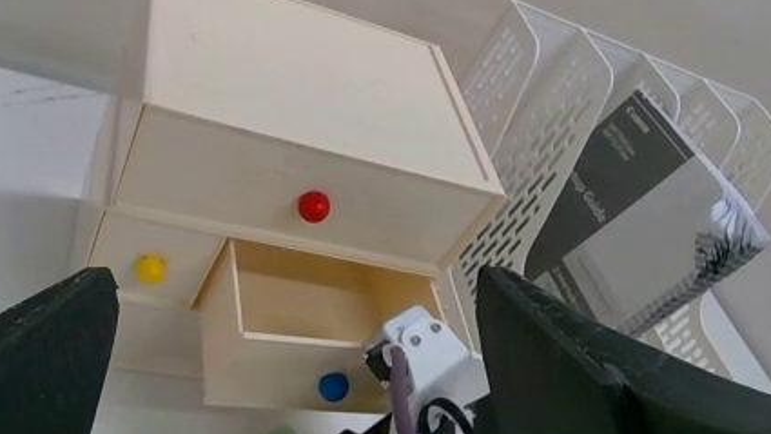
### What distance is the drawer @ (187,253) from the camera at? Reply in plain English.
It's about 17.4in away.

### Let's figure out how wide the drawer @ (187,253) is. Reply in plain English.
I'd say 2.9in.

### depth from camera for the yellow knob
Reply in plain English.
17.3in.

